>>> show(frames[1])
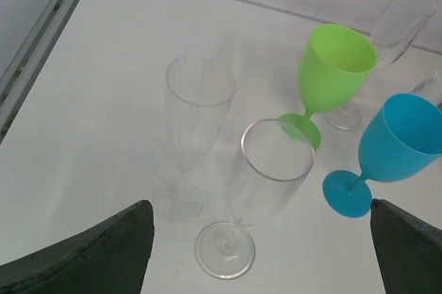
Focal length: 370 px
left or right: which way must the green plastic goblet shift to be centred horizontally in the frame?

left

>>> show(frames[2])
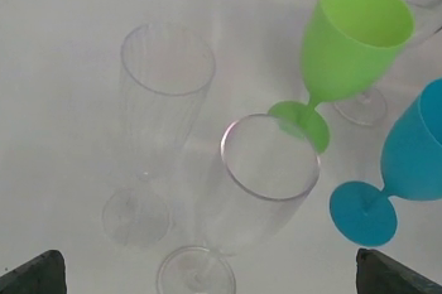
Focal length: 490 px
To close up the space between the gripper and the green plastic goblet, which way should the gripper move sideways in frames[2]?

right

